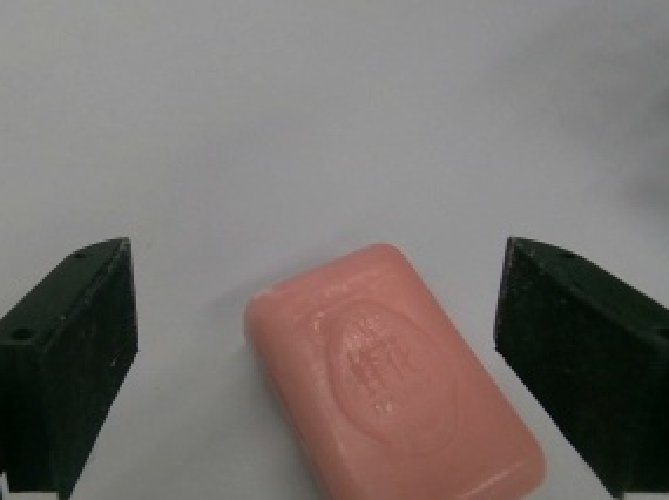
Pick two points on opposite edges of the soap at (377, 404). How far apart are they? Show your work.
Real size ≈ 5.2 cm
Edge pixels: (301, 447), (472, 353)
Apparent size = √((472 − 301)² + (447 − 353)²) = 195 px
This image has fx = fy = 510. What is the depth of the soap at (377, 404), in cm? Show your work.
Depth = focal length × real size ÷ apparent size = 510 × 5.2 ÷ 195 = 13.6 cm
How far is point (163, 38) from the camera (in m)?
0.25
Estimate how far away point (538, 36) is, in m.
0.26
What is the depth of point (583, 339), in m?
0.08
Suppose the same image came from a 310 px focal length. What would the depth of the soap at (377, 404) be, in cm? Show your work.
Depth = focal length × real size ÷ apparent size = 310 × 5.2 ÷ 195 = 8.3 cm
